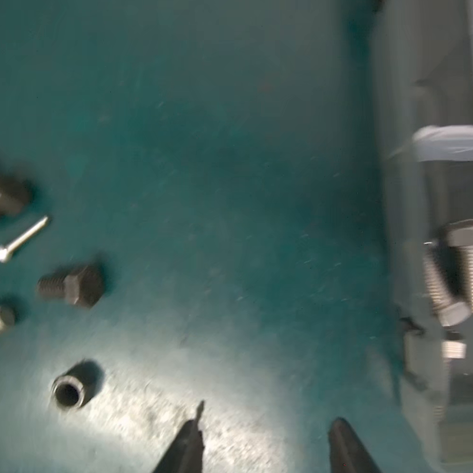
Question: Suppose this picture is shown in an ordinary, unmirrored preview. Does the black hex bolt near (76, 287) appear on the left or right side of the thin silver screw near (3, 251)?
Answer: right

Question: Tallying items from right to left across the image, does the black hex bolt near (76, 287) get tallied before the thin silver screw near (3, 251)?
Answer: yes

